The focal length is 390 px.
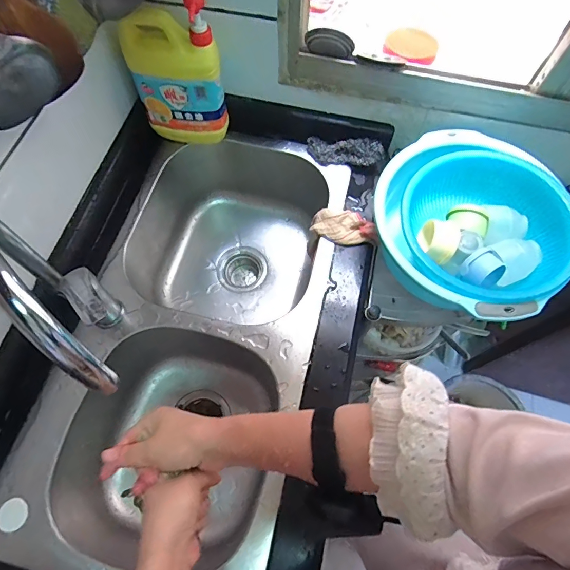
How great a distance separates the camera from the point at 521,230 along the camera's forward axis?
627 millimetres

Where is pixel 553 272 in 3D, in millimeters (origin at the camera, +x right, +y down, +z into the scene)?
(384, -17, 557)

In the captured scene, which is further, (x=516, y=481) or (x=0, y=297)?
(x=0, y=297)

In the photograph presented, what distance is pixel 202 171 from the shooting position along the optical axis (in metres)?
0.811

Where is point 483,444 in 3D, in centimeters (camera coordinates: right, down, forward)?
(13.3, 10.7, 26.1)

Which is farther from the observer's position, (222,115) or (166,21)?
(222,115)

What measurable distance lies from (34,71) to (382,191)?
48.0 cm

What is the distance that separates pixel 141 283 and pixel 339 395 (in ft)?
1.310

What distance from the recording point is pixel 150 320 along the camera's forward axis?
24.42 inches

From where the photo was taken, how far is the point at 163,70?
0.612 metres

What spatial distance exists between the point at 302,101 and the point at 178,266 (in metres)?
0.421

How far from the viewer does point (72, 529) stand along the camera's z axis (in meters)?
0.537

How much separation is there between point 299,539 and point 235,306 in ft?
1.464

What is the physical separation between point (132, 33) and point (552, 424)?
684 millimetres

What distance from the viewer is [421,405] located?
0.930 feet

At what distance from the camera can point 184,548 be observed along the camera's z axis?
0.338 meters

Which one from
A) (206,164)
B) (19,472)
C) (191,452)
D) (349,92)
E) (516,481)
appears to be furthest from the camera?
(206,164)

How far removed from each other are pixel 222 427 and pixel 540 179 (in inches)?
23.29

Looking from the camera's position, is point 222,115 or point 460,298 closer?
point 460,298

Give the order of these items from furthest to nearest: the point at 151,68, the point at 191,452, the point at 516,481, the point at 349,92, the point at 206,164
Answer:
the point at 206,164, the point at 349,92, the point at 151,68, the point at 191,452, the point at 516,481

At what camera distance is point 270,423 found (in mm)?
347

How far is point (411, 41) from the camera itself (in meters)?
0.677

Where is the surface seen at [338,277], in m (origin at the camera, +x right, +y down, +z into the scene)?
(0.090, -0.013, 0.651)
